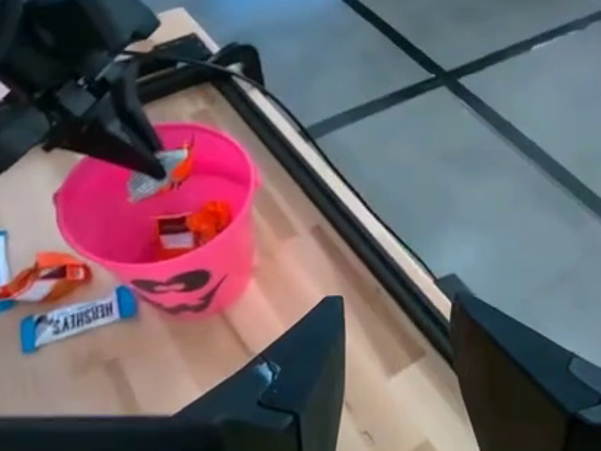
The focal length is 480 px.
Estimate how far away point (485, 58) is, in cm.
208.5
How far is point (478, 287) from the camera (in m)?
1.411
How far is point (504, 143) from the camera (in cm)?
177.7
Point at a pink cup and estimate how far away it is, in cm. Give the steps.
Location: (191, 285)
Opposite edges: (122, 281), (223, 134)
Span in pixels = sqrt((223 - 122)**2 + (281 - 134)**2) = 178 px
Physical span ~ 14.5 cm
Distance = focal length * physical span / span in pixels = 480 * 14.5 / 178 = 39.1 cm
